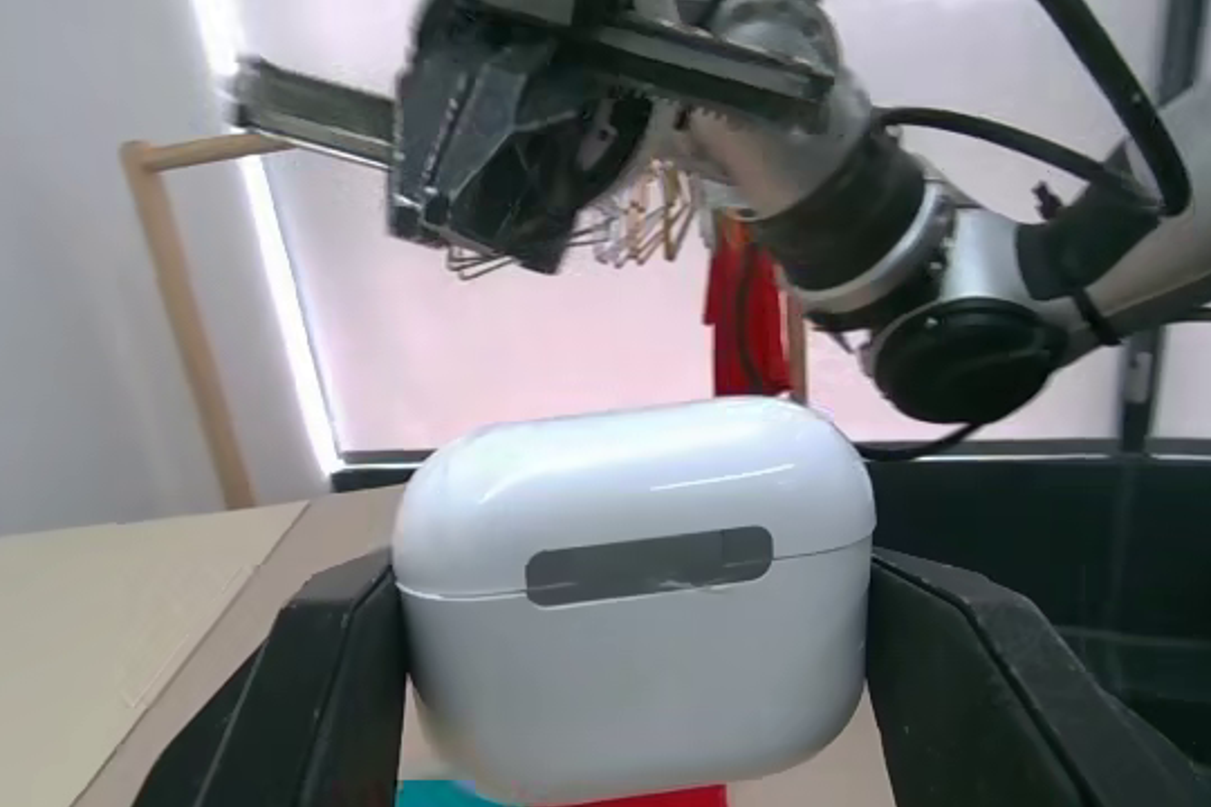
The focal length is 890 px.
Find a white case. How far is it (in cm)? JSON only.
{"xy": [633, 586], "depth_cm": 9.0}
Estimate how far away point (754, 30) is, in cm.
24.8
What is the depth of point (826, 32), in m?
0.26
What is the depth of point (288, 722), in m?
0.07
